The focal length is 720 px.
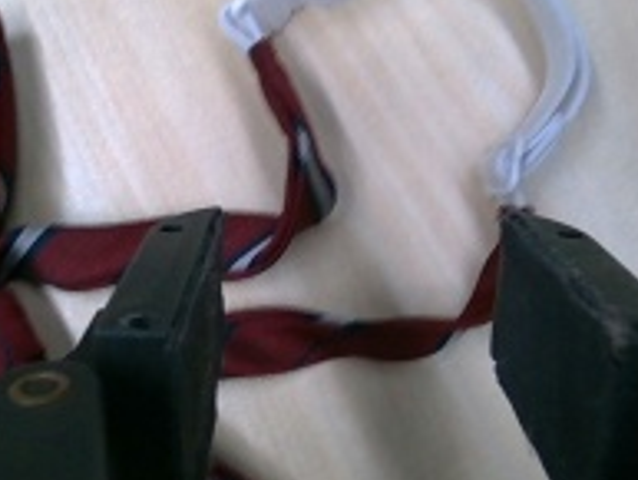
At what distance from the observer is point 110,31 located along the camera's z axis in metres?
0.15

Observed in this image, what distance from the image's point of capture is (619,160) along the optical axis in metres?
0.15

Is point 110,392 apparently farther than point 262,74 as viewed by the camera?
No

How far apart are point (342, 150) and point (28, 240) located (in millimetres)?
67

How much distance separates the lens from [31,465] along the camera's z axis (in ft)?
0.19

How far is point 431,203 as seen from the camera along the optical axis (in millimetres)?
152

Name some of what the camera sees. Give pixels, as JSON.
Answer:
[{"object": "white elastic band", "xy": [547, 21]}]

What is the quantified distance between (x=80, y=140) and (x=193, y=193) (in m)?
0.03

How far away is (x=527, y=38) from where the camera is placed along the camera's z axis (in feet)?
0.50

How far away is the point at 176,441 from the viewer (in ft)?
0.24

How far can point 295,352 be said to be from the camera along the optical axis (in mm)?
146

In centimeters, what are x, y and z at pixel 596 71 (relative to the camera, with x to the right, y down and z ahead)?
(5.8, -3.6, 15.3)

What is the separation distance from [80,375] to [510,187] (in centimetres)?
10.6

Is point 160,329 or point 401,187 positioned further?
point 401,187

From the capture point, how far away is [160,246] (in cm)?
9.1

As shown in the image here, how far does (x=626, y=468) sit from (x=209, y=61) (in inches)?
4.47

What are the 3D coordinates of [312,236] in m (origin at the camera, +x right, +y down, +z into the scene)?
(-0.002, -0.001, 0.151)
